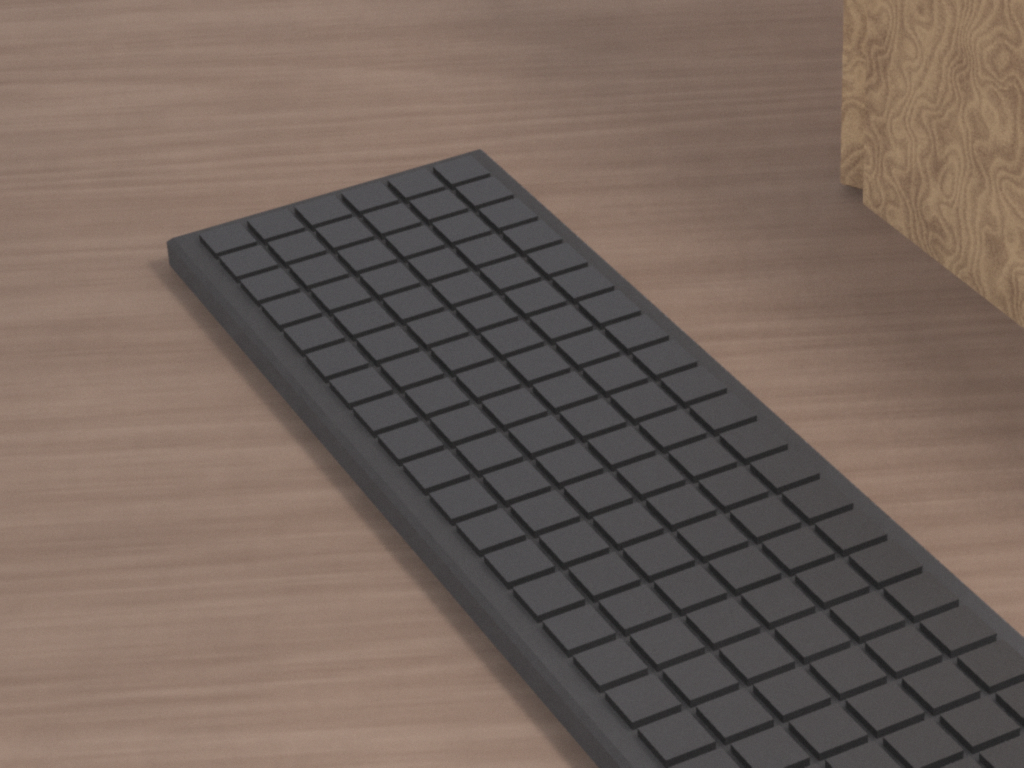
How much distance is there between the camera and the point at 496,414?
37.92 inches

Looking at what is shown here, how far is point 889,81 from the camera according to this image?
1058 millimetres

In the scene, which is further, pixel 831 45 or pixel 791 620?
pixel 831 45

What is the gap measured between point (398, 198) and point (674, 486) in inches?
8.45

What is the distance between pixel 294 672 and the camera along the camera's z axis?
34.74 inches

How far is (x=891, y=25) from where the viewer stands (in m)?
1.046

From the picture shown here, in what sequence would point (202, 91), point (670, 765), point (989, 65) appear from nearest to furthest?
point (670, 765) → point (989, 65) → point (202, 91)

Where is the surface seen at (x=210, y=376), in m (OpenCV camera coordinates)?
(-0.105, -0.003, 1.022)

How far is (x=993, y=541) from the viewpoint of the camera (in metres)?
0.921

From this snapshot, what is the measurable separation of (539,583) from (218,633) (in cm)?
10.0

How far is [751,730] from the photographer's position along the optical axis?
2.710 ft

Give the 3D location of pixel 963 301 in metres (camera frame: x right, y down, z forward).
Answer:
(0.160, -0.029, 1.040)

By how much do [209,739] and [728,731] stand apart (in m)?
0.153

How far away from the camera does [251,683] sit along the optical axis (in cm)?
87.9

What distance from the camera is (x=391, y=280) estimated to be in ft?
3.403

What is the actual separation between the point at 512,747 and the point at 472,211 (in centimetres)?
28.7

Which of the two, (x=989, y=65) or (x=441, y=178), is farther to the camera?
(x=441, y=178)
